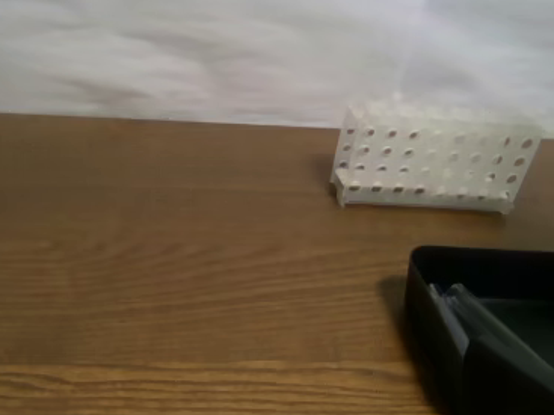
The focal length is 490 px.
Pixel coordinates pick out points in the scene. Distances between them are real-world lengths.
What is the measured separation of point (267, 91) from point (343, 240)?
255mm

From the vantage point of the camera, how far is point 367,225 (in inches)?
18.66

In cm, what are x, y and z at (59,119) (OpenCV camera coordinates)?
(-27.0, -10.9, 57.7)

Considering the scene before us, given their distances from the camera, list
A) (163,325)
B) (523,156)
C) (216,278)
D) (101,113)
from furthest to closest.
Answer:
(101,113)
(523,156)
(216,278)
(163,325)

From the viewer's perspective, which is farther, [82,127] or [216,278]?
[82,127]

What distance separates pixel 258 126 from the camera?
63.8 centimetres

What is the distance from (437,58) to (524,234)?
0.252 m

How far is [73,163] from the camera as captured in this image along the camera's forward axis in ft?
1.623

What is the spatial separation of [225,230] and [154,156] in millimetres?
154

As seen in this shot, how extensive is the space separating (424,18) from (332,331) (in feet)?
1.390

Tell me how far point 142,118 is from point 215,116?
9.4 cm

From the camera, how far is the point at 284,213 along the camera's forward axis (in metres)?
0.471

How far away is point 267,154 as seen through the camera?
572mm

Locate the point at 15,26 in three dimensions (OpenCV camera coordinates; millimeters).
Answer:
(-303, -211, 527)

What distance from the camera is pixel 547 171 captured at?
2.080 ft

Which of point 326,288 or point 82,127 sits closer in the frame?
point 326,288

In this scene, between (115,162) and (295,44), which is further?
(295,44)

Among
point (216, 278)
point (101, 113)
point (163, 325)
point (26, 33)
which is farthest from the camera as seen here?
point (101, 113)

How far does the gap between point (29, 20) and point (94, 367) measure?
0.429m

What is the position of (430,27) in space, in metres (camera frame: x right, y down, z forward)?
(0.185, -0.218, 0.609)

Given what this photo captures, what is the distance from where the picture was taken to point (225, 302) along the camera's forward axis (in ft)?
1.180

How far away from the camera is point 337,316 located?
0.366 m

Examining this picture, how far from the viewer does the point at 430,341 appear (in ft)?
1.107
